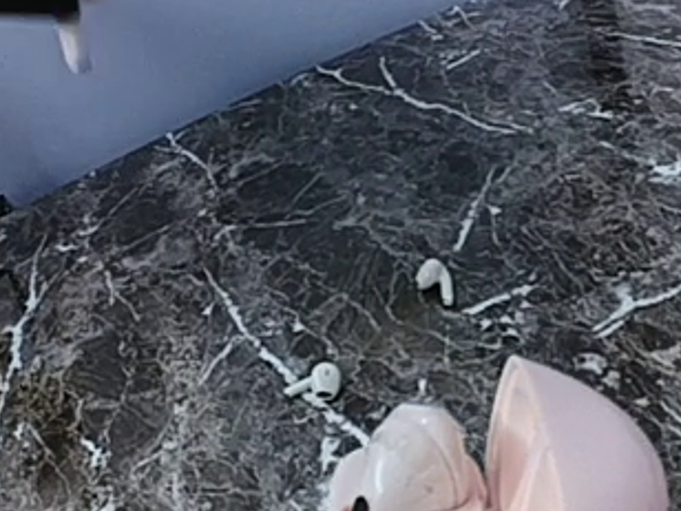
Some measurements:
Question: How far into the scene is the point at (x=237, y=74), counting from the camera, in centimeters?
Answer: About 76.8 centimeters from the camera.

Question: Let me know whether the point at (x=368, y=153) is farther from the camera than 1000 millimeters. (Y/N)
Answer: N

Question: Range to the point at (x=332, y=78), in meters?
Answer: 0.704 meters, roughly.

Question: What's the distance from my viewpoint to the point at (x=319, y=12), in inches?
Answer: The point at (x=319, y=12) sits about 30.2 inches away.

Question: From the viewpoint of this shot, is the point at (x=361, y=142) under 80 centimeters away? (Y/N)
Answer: Y

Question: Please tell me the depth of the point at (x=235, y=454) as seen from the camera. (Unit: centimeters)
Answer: It's 36.7 centimeters away.

